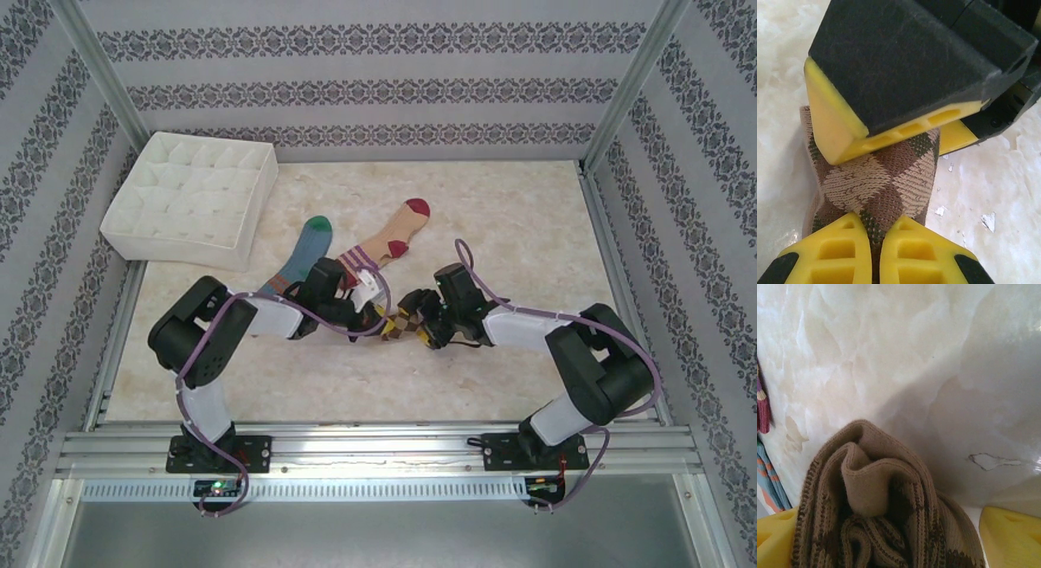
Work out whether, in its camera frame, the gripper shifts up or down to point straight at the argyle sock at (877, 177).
up

